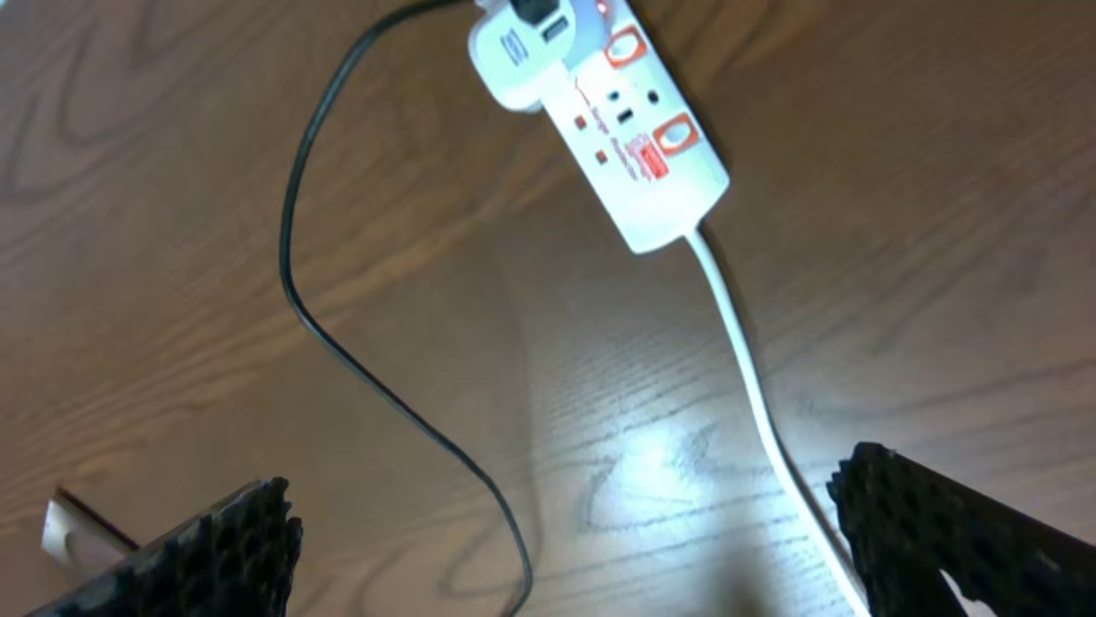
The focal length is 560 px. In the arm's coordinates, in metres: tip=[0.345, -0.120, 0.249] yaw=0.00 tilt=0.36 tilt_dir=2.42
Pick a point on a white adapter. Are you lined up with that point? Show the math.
White adapter: at (572, 65)
Where the gripper would land: (660, 285)
Offset right in the image ≈ -0.045 m
Offset up in the image ≈ 0.118 m
Image right, in the arm's axes = (cos(yaw), sin(yaw)) = (cos(0.00), sin(0.00)) = (1.000, 0.000)
Image up, in the arm's axes = (-sin(yaw), cos(yaw)) = (0.000, 1.000)
Move = offset right · image right + offset up · image up = -0.045 · (1.000, 0.000) + 0.118 · (0.000, 1.000) = (-0.045, 0.118) m
New position = tip + move = (0.345, -0.120) + (-0.045, 0.118) = (0.300, -0.002) m
Distance to move = √((-0.045)² + 0.118²) = 0.126 m
Lined up (within 0.02 m)? 0.126 ≥ 0.02, so no
